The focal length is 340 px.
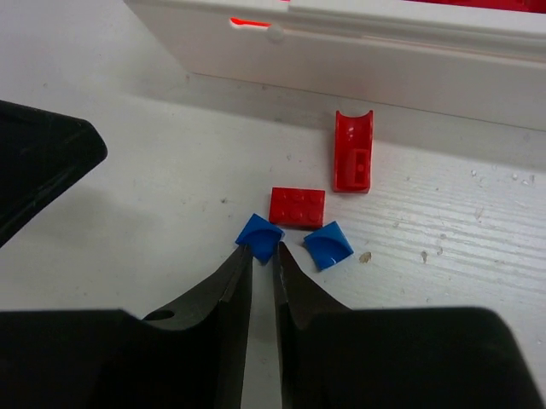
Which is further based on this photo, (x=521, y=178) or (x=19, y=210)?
(x=521, y=178)

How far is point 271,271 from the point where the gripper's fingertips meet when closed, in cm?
1.1

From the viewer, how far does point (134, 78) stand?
0.188m

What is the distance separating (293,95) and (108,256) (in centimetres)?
12.2

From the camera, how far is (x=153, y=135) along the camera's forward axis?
0.177m

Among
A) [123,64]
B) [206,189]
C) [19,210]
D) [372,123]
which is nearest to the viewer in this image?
[19,210]

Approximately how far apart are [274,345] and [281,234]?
1.88 inches

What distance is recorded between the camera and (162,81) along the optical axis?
184 millimetres

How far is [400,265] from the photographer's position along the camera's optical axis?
0.471ft

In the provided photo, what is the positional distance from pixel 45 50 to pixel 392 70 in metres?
0.204

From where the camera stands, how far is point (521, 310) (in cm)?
13.3

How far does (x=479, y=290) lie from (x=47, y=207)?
0.212 m

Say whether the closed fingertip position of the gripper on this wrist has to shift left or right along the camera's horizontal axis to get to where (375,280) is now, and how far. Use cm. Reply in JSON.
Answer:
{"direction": "right", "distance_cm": 4.8}

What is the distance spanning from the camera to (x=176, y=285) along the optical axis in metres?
0.157

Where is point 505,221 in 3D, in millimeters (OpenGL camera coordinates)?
(97, -6, -141)

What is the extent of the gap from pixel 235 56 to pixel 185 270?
0.100 m

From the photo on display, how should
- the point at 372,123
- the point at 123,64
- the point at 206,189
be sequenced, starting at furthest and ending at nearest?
1. the point at 123,64
2. the point at 206,189
3. the point at 372,123

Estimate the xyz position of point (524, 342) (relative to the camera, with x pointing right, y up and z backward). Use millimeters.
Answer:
(97, -53, -130)

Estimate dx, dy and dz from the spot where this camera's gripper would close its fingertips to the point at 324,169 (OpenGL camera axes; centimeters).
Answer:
(2.9, 3.7, -0.9)

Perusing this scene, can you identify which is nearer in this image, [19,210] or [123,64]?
[19,210]

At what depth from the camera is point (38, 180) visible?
88 millimetres

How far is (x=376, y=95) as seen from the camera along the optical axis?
152 millimetres

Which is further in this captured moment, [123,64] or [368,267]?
[123,64]

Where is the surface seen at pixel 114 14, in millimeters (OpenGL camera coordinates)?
(-97, 116, -201)

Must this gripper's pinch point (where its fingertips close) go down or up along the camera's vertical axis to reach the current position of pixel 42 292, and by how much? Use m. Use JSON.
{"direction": "down", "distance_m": 0.024}

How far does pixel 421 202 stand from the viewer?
5.83 inches

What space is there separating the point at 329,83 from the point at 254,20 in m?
0.048
